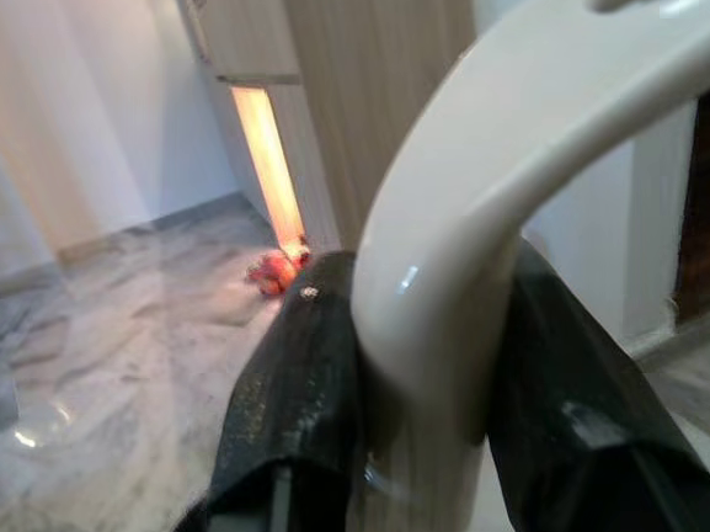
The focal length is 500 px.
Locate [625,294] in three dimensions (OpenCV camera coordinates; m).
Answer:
(0.564, 0.060, 1.052)

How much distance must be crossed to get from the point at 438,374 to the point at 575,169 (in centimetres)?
3.0

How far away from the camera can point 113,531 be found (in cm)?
107.8

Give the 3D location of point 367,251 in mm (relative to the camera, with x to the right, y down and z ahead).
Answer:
(2, -2, 64)

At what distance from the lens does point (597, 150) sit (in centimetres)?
6.3

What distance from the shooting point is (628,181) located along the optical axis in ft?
3.146

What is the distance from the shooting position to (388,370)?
63 mm

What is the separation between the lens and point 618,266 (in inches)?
40.91

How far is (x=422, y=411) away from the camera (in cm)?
6.7

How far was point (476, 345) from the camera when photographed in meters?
0.062

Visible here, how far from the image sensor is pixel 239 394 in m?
0.063

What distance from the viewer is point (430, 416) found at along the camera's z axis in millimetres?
68

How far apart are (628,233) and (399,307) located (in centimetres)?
107.8

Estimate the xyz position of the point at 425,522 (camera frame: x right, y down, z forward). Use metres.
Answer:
(0.012, 0.045, 0.088)

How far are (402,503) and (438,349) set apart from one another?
0.125 feet
